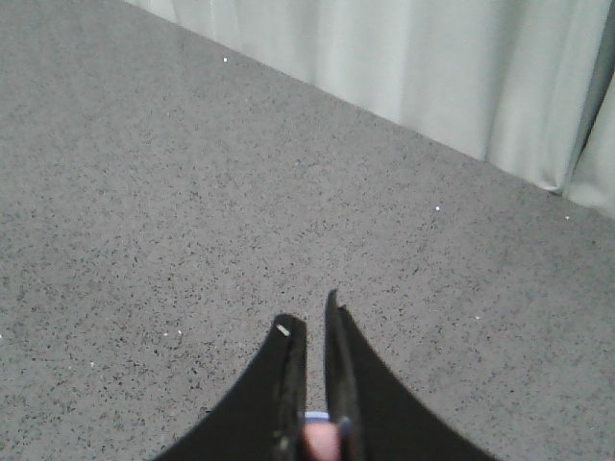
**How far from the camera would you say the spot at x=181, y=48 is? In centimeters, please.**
The spot at x=181, y=48 sits about 71.0 centimeters away.

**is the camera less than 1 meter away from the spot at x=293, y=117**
Yes

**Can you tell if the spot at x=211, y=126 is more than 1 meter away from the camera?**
No

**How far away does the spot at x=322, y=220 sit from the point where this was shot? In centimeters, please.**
I'd estimate 48.9 centimeters.

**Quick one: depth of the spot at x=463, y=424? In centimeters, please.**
The spot at x=463, y=424 sits about 35.6 centimeters away.

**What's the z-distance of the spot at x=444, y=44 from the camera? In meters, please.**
Roughly 0.501 meters from the viewpoint.

